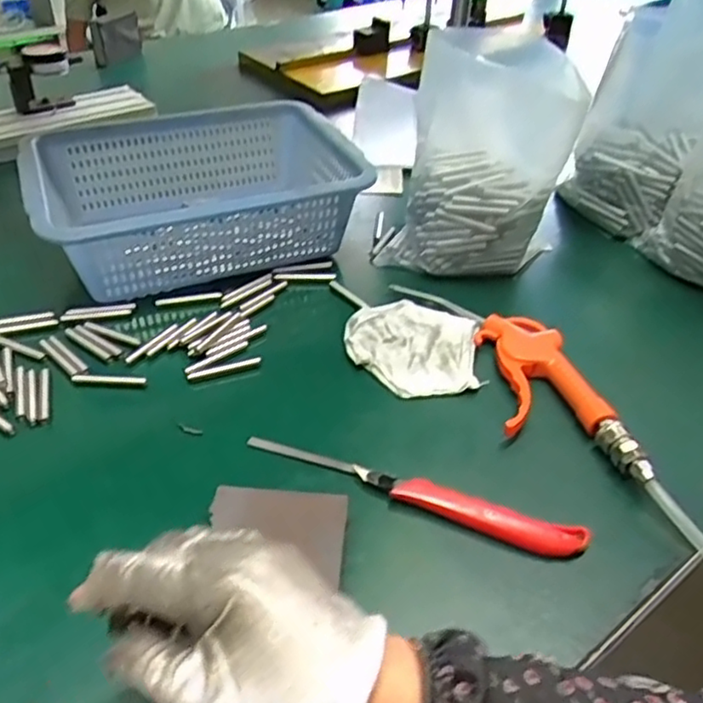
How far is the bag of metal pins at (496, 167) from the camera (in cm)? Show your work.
Endpoints: (518, 31), (459, 275)
Real span ≈ 23.1 cm
Span in pixels = √((518 - 459)² + (275 - 31)²) = 251 px
Focal length ≈ 670 px
Distance from the camera = focal length × real span / span in pixels = 670 × 23.1 / 251 = 61.7 cm
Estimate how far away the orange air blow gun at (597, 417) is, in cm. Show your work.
Endpoints: (524, 318), (642, 484)
Real span ≈ 15.5 cm
Span in pixels = √((642 - 524)² + (484 - 318)²) = 204 px
Distance from the camera = focal length × real span / span in pixels = 670 × 15.5 / 204 = 50.9 cm
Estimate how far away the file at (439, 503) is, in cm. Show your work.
Endpoints: (246, 443), (588, 546)
Real span ≈ 23.4 cm
Span in pixels = √((588 - 246)² + (546 - 443)²) = 357 px
Distance from the camera = focal length × real span / span in pixels = 670 × 23.4 / 357 = 43.9 cm
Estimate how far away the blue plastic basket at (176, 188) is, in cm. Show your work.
Endpoints: (30, 225), (375, 172)
Real span ≈ 34.9 cm
Span in pixels = √((375 - 30)² + (225 - 172)²) = 349 px
Distance from the camera = focal length × real span / span in pixels = 670 × 34.9 / 349 = 67.0 cm
